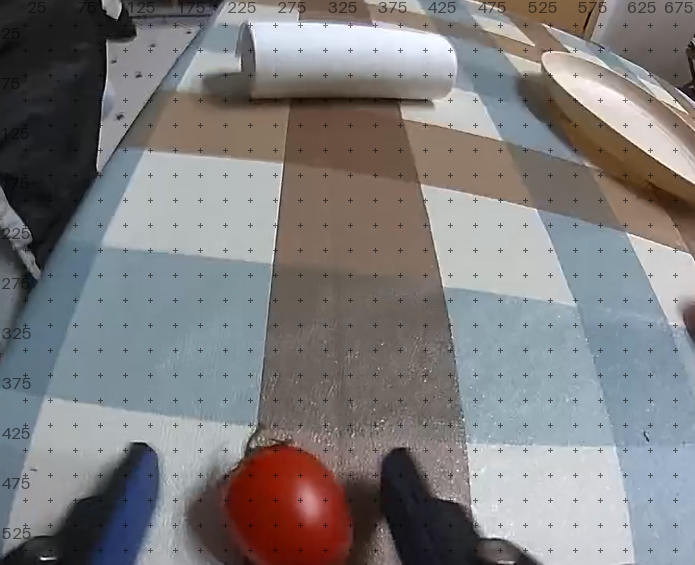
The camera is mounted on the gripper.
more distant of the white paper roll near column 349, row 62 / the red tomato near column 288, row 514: the white paper roll
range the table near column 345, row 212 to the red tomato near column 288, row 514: 12.6 centimetres
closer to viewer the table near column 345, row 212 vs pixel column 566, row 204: the table near column 345, row 212
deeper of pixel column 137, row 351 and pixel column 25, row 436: pixel column 137, row 351
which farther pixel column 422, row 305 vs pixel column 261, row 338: pixel column 422, row 305
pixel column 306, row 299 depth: 16.0 centimetres
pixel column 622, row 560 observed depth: 12.1 centimetres
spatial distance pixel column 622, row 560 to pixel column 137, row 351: 16.9 centimetres
